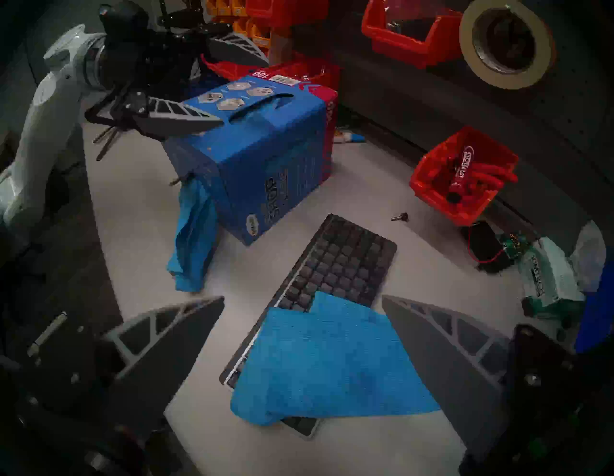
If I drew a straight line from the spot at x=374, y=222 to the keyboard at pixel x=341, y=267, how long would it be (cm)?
~13.2 centimetres

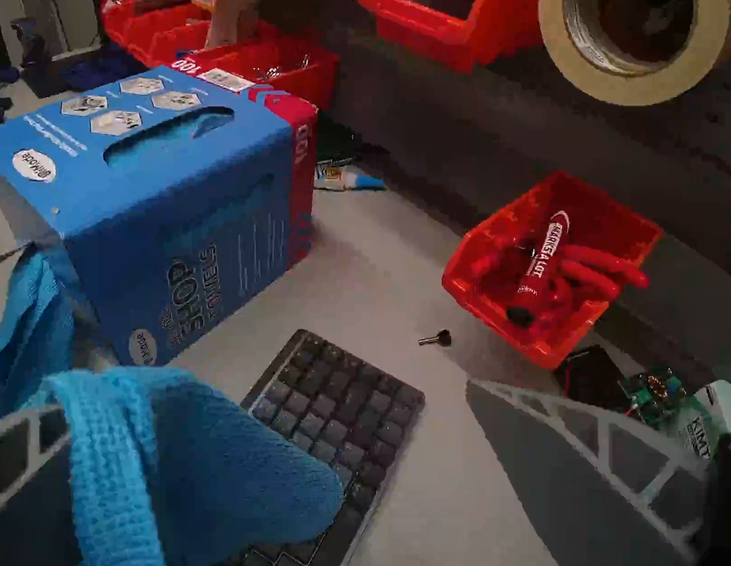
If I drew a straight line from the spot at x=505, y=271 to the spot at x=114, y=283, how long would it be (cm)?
~29.2 centimetres

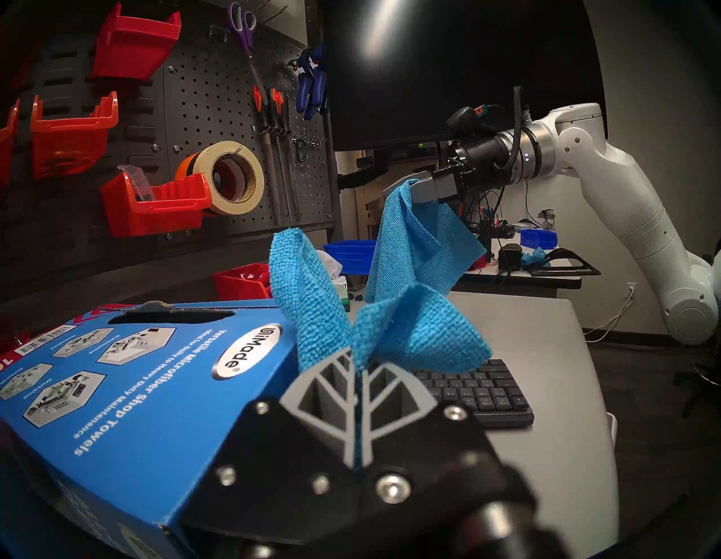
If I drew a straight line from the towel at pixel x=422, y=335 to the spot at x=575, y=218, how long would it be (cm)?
~240.0 centimetres

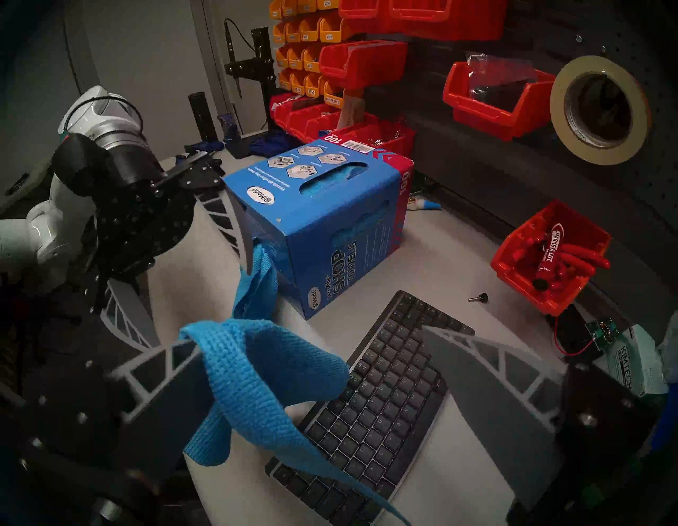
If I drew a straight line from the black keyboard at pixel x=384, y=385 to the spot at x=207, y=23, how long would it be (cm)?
~266.3 centimetres

